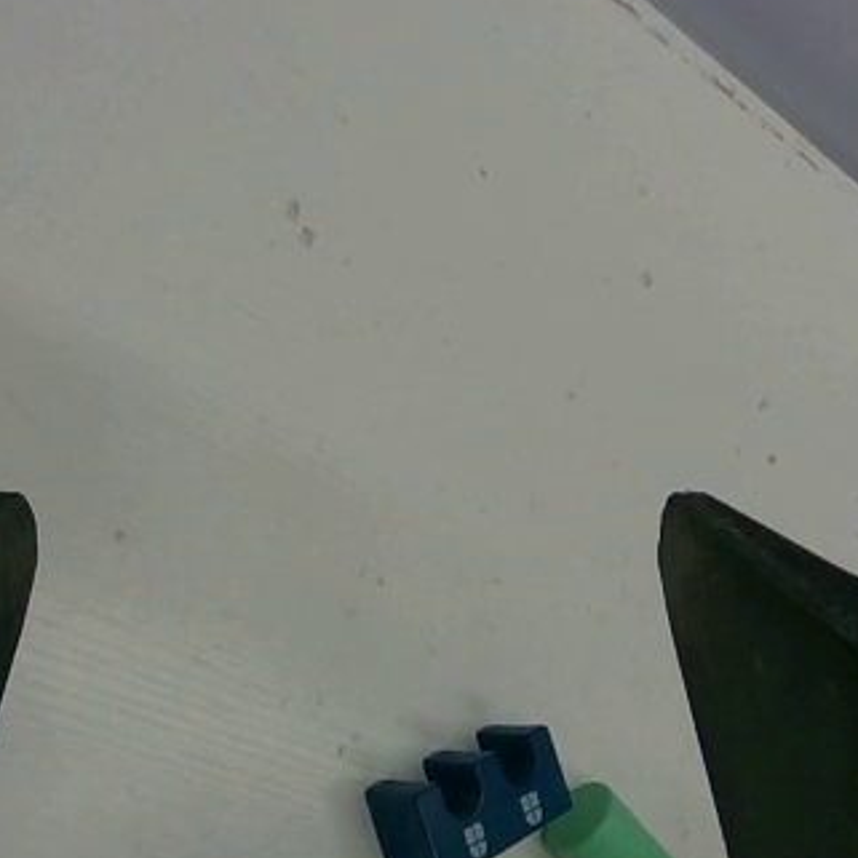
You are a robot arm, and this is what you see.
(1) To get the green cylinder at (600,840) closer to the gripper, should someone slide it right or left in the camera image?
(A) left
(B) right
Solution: A
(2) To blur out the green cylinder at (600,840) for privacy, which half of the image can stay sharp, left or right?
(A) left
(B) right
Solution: A
